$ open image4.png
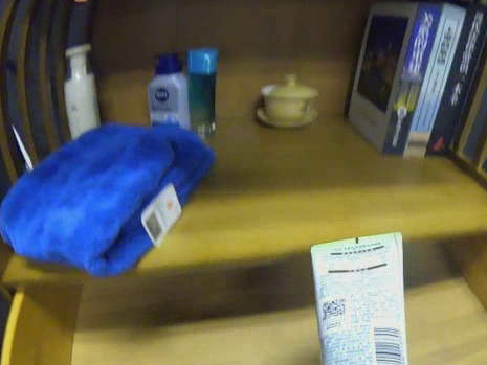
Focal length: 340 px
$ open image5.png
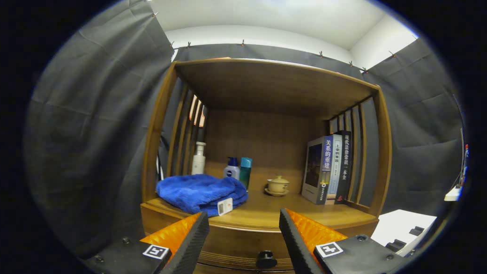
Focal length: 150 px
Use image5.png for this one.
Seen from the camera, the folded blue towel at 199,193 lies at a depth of 26 cm.
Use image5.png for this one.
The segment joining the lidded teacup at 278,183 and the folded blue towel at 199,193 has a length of 33 cm.
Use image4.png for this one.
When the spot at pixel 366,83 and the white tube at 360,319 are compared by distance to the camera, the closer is the white tube at 360,319.
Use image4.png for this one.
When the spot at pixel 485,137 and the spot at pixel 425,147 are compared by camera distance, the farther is the spot at pixel 425,147.
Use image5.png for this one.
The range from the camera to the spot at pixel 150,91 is 103 cm.
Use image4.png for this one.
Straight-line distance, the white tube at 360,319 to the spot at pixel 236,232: 21 cm.
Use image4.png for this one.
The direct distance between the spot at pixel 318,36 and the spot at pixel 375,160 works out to 25 cm.
